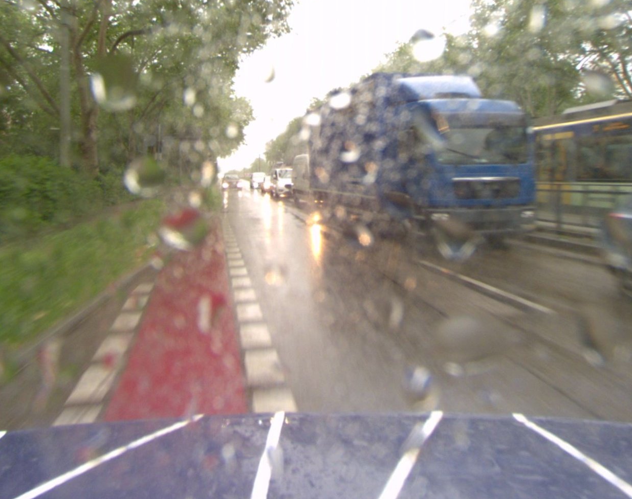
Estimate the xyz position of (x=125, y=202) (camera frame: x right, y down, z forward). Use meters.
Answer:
(-9.64, -2.38, 22.63)

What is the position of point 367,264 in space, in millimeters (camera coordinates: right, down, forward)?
(894, 240, 8667)

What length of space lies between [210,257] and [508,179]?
595 cm

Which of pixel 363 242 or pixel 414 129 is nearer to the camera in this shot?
pixel 414 129

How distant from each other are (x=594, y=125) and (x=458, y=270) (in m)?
7.77

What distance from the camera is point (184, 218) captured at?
1722cm

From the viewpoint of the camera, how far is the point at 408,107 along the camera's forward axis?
9.86 meters

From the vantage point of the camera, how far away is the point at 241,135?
203ft

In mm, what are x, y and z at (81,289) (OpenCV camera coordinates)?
(-3106, 516, 6046)

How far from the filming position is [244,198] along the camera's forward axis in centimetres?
3093

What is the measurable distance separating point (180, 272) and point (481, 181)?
5678 mm

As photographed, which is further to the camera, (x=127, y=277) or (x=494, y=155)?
(x=494, y=155)

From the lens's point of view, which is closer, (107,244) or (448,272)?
(448,272)

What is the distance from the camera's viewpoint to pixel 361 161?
1187 centimetres

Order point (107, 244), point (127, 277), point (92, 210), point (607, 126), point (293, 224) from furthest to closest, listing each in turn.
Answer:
point (92, 210) > point (293, 224) > point (607, 126) > point (107, 244) > point (127, 277)

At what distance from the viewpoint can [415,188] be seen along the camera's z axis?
30.5 feet

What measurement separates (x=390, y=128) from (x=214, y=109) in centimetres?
3232

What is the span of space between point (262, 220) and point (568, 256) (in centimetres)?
989

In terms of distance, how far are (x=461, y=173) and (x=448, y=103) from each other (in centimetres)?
296

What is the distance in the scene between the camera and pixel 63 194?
47.8ft

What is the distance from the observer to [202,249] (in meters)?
10.4

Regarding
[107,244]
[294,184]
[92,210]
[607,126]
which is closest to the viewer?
[107,244]

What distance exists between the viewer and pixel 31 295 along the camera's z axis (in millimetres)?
5148
